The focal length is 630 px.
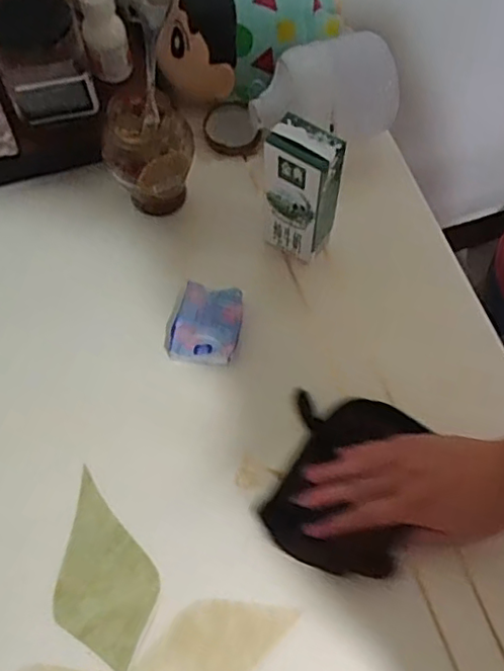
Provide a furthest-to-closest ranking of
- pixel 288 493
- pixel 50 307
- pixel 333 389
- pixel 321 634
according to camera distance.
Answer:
pixel 50 307 → pixel 333 389 → pixel 288 493 → pixel 321 634

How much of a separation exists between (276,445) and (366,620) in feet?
0.51

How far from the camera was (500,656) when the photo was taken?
45.1cm

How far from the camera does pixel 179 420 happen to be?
0.55 m

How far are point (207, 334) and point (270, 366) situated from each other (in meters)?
0.07

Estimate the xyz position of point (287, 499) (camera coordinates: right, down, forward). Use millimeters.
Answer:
(29, 134, 502)

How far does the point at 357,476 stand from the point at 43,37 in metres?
0.47

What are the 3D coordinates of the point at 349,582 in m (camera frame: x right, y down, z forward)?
(0.075, 0.191, 0.469)

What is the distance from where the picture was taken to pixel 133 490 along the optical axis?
0.52 meters

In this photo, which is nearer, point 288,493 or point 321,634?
point 321,634

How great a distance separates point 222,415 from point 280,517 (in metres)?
0.10

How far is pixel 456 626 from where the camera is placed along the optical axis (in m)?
0.46

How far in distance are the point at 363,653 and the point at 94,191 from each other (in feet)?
1.63

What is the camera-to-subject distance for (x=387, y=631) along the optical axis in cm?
45.8

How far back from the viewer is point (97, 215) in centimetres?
65.3

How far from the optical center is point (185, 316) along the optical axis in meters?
0.56

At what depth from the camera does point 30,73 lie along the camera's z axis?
0.59m

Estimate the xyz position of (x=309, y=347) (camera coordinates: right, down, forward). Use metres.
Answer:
(0.054, 0.012, 0.581)

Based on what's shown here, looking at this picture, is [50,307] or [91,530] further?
[50,307]

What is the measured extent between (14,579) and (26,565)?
14 millimetres

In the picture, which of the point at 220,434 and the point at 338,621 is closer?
the point at 338,621

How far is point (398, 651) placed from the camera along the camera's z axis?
1.486 ft

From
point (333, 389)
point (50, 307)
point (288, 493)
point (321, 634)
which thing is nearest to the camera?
point (321, 634)
